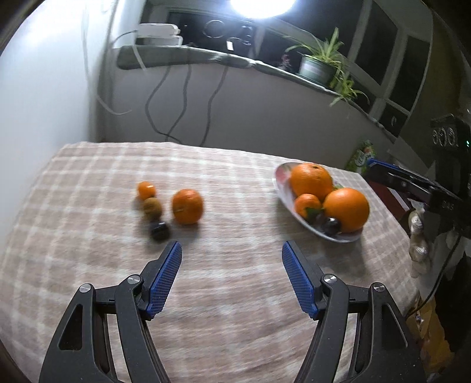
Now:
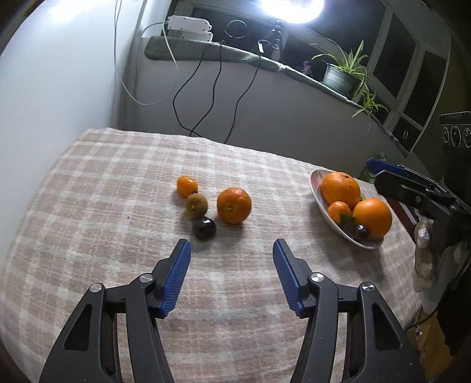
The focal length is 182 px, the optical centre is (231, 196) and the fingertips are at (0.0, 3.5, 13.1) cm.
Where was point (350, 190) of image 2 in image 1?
[319, 181]
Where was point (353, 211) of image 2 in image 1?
[323, 203]
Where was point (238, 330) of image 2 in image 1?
[188, 328]
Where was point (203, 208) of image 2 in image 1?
[157, 211]
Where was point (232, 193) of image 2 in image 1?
[184, 194]
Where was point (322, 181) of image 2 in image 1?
[291, 174]
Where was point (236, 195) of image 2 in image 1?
[187, 196]
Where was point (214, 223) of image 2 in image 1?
[167, 224]
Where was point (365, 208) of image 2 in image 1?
[336, 198]
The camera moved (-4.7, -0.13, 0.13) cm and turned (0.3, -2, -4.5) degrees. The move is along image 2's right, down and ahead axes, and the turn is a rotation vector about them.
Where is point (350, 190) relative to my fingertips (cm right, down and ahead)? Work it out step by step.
Match in image 1: (319, 181)
Lens distortion: too large to triangulate
Estimated depth ~ 24.1 cm
Right of the camera ~ 18.7 cm
Down from the camera ~ -0.8 cm
From the fingertips = (right, down, depth) - fingertips = (18.7, -0.8, 24.1) - (0.0, 3.5, 13.1) = (18.7, -4.3, 11.0) cm
Between the fingers? no
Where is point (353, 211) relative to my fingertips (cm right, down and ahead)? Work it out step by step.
Match in image 1: (323, 203)
Lens distortion: too large to triangulate
Estimated depth ~ 23.5 cm
Right of the camera ~ 18.8 cm
Down from the camera ~ 2.4 cm
From the fingertips = (right, down, depth) - fingertips = (18.8, 2.4, 23.5) - (0.0, 3.5, 13.1) = (18.8, -1.1, 10.4) cm
Between the fingers? no
